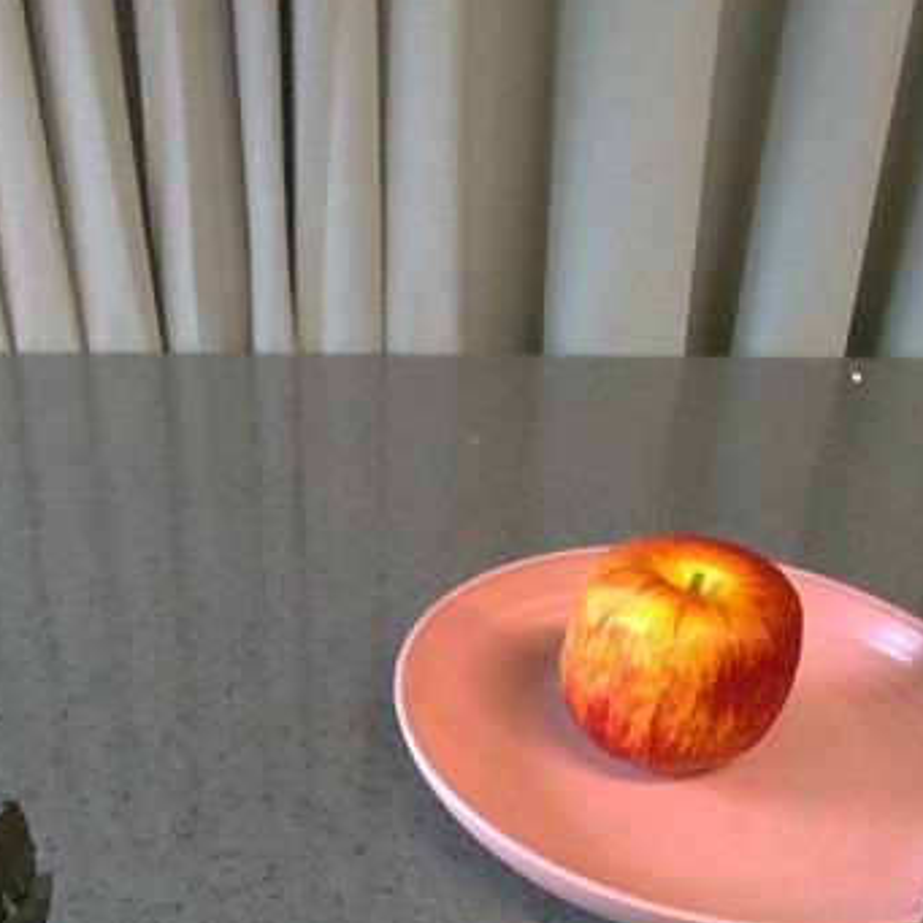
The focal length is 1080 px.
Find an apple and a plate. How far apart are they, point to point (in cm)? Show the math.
Apple: at (680, 653), depth: about 30.2 cm
Plate: at (862, 843), depth: about 31.3 cm
Gap in the image plane: about 8.0 cm
Depth gap = 31.3 - 30.2 = 1.1 cm
Straight-line distance = sqrt(gap in the image plane^2 + depth gap^2) = sqrt(8.0^2 + 1.1^2) = 8.1 cm
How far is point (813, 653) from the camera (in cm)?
38.9
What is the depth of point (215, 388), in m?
0.663
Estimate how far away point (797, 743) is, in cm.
35.2
